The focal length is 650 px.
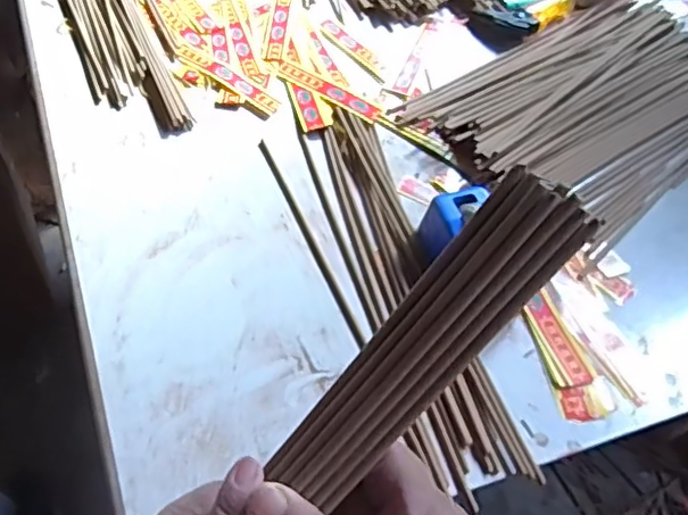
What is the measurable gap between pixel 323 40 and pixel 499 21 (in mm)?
203

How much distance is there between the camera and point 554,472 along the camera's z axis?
0.951 meters

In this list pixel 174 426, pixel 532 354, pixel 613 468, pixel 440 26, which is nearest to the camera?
pixel 174 426

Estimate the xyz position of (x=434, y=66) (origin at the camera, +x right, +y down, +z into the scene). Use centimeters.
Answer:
(9.5, -20.5, 70.3)

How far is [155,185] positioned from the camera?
0.556 meters

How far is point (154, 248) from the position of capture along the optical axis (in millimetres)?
522

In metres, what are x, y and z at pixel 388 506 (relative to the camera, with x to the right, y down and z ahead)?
(0.015, 0.092, 0.251)

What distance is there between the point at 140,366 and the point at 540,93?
0.463 meters

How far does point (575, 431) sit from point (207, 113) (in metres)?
0.413

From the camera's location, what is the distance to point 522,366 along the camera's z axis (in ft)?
1.713

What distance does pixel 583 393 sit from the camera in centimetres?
51.4

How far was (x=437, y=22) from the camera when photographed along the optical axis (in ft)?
2.474

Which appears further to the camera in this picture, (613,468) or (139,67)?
(613,468)

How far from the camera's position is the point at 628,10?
0.794m

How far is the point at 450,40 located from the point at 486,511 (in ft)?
1.980

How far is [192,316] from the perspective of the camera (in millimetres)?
496

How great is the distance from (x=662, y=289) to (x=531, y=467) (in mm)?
218

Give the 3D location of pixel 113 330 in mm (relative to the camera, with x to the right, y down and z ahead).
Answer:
(-173, 54, 474)

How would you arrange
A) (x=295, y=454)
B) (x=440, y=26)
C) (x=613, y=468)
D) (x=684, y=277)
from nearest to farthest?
(x=295, y=454) < (x=684, y=277) < (x=440, y=26) < (x=613, y=468)

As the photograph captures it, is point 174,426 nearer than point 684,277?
Yes

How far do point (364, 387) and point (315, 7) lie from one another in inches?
23.27

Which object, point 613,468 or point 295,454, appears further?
point 613,468

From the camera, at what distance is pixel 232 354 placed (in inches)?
19.07
